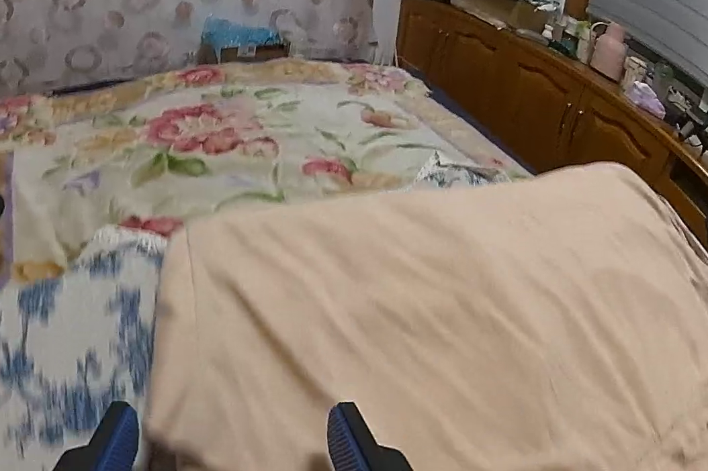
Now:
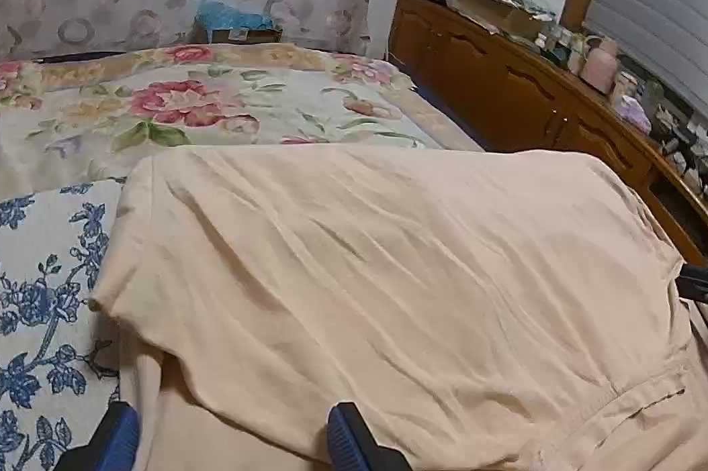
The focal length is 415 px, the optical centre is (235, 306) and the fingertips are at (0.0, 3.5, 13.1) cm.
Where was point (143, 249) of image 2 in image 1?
[191, 358]
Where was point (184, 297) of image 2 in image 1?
[239, 406]
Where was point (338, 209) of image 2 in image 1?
[390, 281]
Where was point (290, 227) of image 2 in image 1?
[344, 309]
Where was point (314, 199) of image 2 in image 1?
[364, 272]
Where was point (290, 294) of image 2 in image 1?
[347, 386]
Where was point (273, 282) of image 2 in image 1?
[330, 376]
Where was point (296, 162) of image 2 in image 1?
[340, 227]
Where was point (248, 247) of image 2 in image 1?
[304, 341]
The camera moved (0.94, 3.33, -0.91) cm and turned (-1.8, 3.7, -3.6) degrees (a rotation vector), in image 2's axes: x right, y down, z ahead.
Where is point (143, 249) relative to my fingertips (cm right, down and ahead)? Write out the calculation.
Match in image 1: (191, 358)
Lens distortion: small
With the camera's turn undone = (191, 358) rotated by (1.8, -3.7, 3.6) degrees = (161, 342)
Parallax in y = 342 - 249 = 93 px
Pixels from centre = 342 - 306 = 36 px
Depth = (focal length * move down - pixels from centre * move ahead) / parallax = (415 * 3.33 - 36 * (-0.91)) / 93 = (1381.95 - (-32.76)) / 93 = 1414.71 / 93 = 15.2 cm
Right of the camera = (x - centre x) * depth / focal length = (143 - 235) * 15.2 / 415 = -3.4 cm
Down from the camera = (y - centre y) * depth / focal length = (249 - 306) * 15.2 / 415 = -2.1 cm
From the fingertips = (right, down, depth) - fingertips = (-3.4, -2.1, 15.2) - (0.0, 3.5, 13.1) = (-3.4, -5.6, 2.1) cm
Between the fingers? no
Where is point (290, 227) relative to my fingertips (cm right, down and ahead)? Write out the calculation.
Match in image 1: (344, 309)
Lens distortion: small
With the camera's turn undone = (344, 309) rotated by (1.8, -3.7, 3.6) degrees = (316, 302)
Parallax in y = 302 - 227 = 75 px
Pixels from centre = 302 - 306 = -4 px
Depth = (focal length * move down - pixels from centre * move ahead) / parallax = (415 * 3.33 - (-4) * (-0.91)) / 75 = (1381.95 - 3.64) / 75 = 1378.31 / 75 = 18.4 cm
Right of the camera = (x - centre x) * depth / focal length = (290 - 235) * 18.4 / 415 = 2.4 cm
Down from the camera = (y - centre y) * depth / focal length = (227 - 306) * 18.4 / 415 = -3.5 cm
From the fingertips = (right, down, depth) - fingertips = (2.4, -3.5, 18.4) - (0.0, 3.5, 13.1) = (2.4, -7.0, 5.3) cm
Between the fingers? no
